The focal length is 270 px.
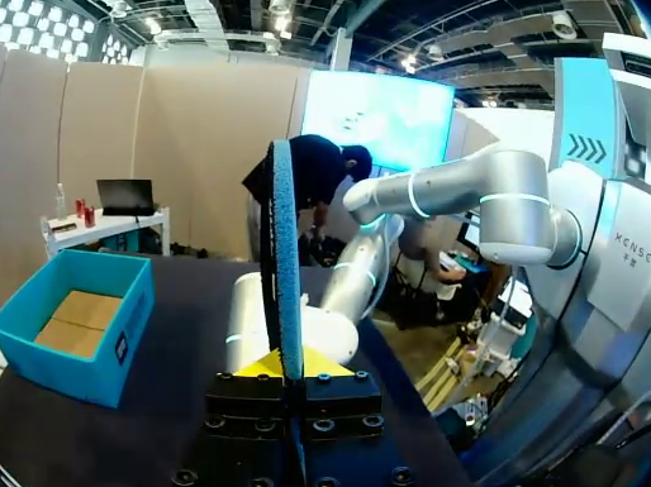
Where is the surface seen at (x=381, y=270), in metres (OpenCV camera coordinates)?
(0.133, 0.062, 0.617)

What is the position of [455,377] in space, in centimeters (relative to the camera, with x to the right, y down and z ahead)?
(97.4, 96.2, 161.5)

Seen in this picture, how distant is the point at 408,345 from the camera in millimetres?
1911

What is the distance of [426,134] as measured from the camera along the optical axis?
4.892 feet

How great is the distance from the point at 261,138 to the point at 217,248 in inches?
44.78

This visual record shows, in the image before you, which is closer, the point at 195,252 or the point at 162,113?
the point at 162,113

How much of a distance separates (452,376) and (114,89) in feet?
11.939

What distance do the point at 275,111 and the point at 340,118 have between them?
0.635 m

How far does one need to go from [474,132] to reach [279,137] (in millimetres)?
1872

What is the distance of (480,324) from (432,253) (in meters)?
1.089

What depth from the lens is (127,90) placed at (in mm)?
1637

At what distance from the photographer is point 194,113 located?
1.937 m

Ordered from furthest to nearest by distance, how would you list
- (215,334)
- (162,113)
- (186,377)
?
(162,113), (215,334), (186,377)

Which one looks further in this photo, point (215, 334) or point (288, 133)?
point (288, 133)

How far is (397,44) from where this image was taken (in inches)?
162.28

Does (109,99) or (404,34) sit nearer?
(109,99)

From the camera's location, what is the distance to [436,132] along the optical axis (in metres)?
1.455

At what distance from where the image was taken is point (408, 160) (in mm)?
1608

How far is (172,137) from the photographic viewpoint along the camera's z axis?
78.38 inches

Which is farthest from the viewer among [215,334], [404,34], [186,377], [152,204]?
[404,34]

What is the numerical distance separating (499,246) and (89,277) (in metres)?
0.943

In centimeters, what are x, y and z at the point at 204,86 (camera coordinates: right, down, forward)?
(-100.7, -137.5, 185.7)

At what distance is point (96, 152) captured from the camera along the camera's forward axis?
5.361 ft
